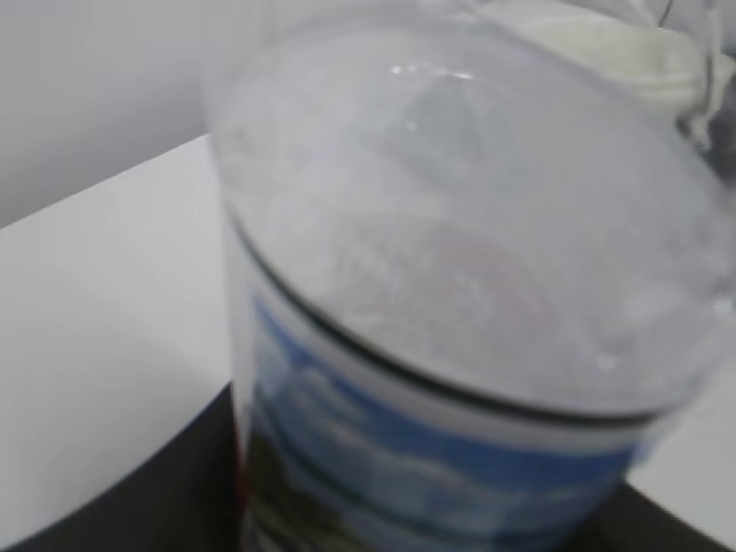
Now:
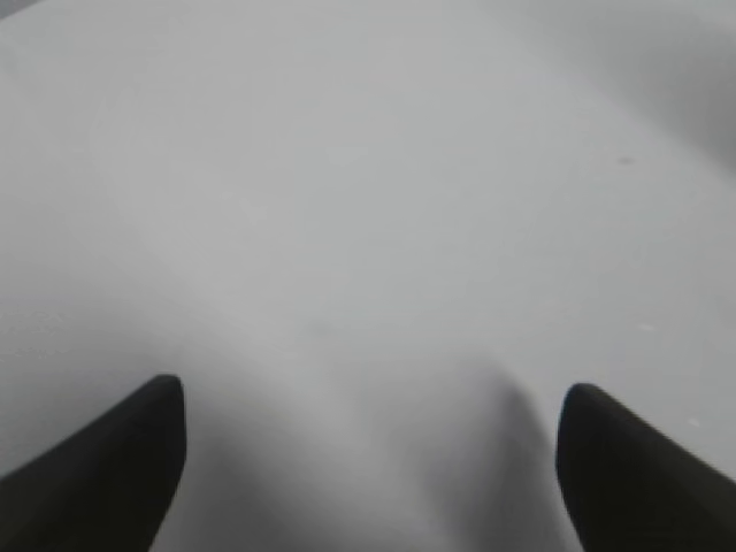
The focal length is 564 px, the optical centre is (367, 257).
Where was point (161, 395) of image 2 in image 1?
on the gripper
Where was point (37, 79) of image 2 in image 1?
out of view
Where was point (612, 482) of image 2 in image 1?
on the gripper
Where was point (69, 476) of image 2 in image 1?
on the gripper
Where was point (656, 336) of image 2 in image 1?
out of view
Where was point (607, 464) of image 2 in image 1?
on the gripper
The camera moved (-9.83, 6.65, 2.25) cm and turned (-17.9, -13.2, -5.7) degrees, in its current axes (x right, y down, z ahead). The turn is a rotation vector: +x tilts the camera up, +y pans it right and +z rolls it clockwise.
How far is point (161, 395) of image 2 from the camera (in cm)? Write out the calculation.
Match in image 1: it moves with the camera, so can't triangulate
Depth ≈ 10.6 cm
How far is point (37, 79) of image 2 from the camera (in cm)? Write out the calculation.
Match in image 1: out of view, so can't triangulate
Depth ≈ 21.1 cm
